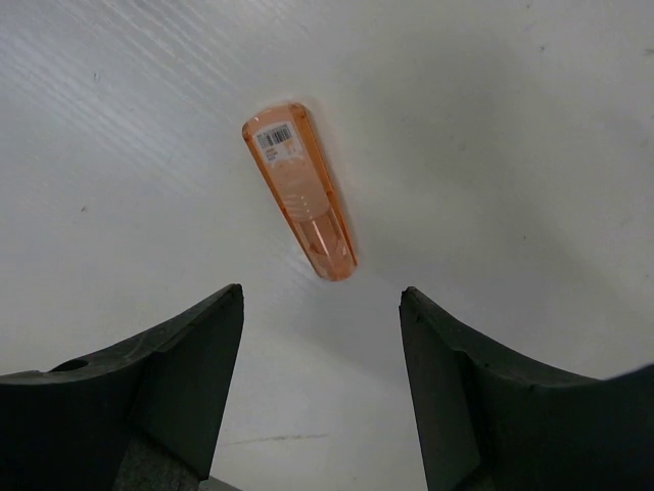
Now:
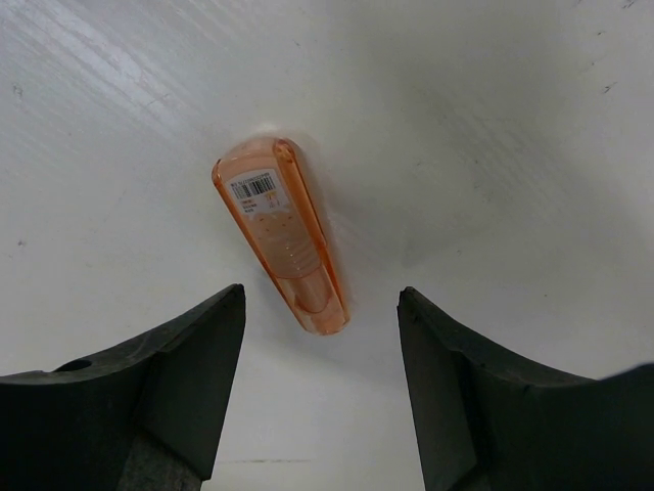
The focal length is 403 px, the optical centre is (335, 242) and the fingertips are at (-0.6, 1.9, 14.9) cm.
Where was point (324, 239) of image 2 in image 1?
[332, 187]
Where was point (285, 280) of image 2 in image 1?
[301, 224]
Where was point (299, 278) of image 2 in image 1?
[313, 220]
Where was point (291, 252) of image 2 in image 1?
[305, 195]
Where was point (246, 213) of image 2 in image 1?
[269, 161]
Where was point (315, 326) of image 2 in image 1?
[327, 271]
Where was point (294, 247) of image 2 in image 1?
[308, 190]
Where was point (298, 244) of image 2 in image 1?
[311, 188]
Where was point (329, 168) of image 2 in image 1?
[333, 126]
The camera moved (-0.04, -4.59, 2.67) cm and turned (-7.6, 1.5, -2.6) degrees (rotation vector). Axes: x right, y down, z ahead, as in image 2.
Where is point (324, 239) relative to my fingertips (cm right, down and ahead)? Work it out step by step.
Same point in image 1: (332, 187)
Lens distortion: small
With the camera's turn undone = (332, 187) rotated by (7.6, -1.5, 2.6) degrees = (325, 131)
Shift in y = 131 − 239 = -108 px
Pixels from centre = 131 − 242 = -111 px
Depth = (focal length × move down − pixels from centre × move ahead) ÷ shift = (403 × (-4.59) − (-111) × 2.67) ÷ (-108) = (-1849.77 − (-296.37)) ÷ (-108) = -1553.4 ÷ (-108) = 14.4 cm
Right of the camera = (x − centre x) × depth ÷ focal length = (324 − 335) × 14.4 ÷ 403 = -0.4 cm
Down from the camera = (y − centre y) × depth ÷ focal length = (239 − 242) × 14.4 ÷ 403 = -0.1 cm
From the fingertips = (right, down, depth) − fingertips = (-0.4, -0.1, 14.4) − (-0.6, 1.9, 14.9) = (0.2, -2.0, -0.5) cm
Between the fingers? maybe
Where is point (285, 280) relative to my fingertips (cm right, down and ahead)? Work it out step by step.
Same point in image 1: (301, 224)
Lens distortion: small
With the camera's turn undone = (301, 224) rotated by (7.6, -1.5, 2.6) degrees = (292, 168)
Shift in y = 168 − 280 = -112 px
Pixels from centre = 168 − 242 = -74 px
Depth = (focal length × move down − pixels from centre × move ahead) ÷ shift = (403 × (-4.59) − (-74) × 2.67) ÷ (-112) = (-1849.77 − (-197.58)) ÷ (-112) = -1652.19 ÷ (-112) = 14.8 cm
Right of the camera = (x − centre x) × depth ÷ focal length = (285 − 335) × 14.8 ÷ 403 = -1.8 cm
Down from the camera = (y − centre y) × depth ÷ focal length = (280 − 242) × 14.8 ÷ 403 = 1.4 cm
From the fingertips = (right, down, depth) − fingertips = (-1.8, 1.4, 14.8) − (-0.6, 1.9, 14.9) = (-1.2, -0.5, -0.1) cm
Between the fingers? yes
